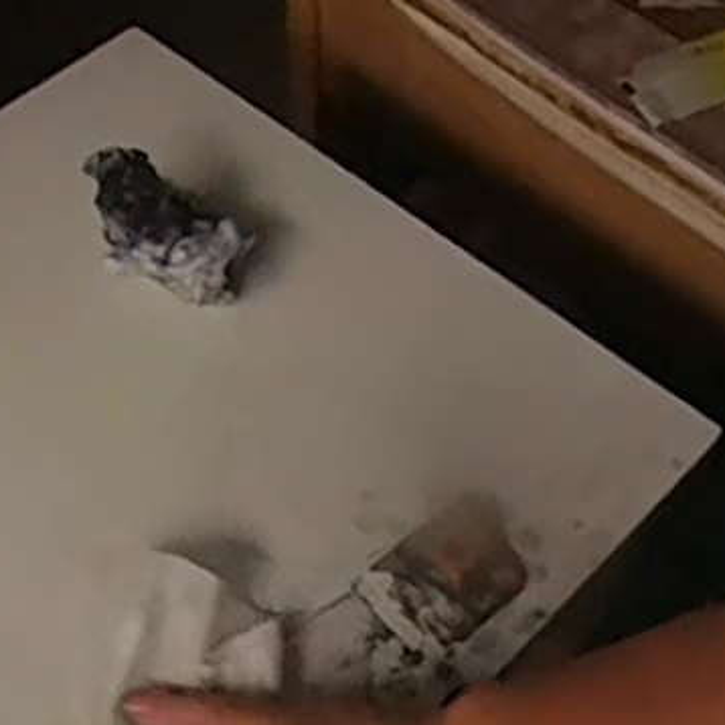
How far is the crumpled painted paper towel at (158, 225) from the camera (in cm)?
54.0
